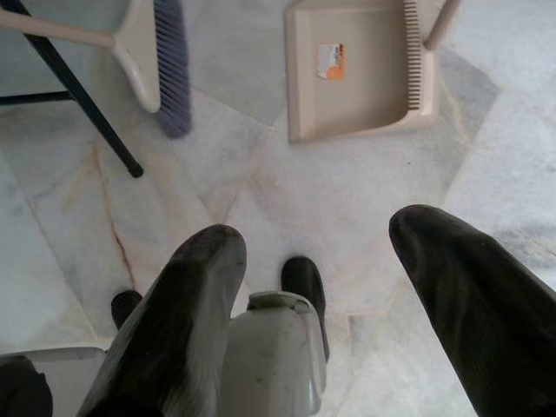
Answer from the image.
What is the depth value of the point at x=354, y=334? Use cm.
about 61.4 centimeters
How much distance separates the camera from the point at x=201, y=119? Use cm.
about 64.8 centimeters
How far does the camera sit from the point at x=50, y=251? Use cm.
about 68.3 centimeters
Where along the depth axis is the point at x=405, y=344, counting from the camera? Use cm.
about 60.5 centimeters
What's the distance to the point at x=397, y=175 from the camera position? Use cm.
about 61.0 centimeters
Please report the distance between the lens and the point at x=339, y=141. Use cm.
about 61.9 centimeters
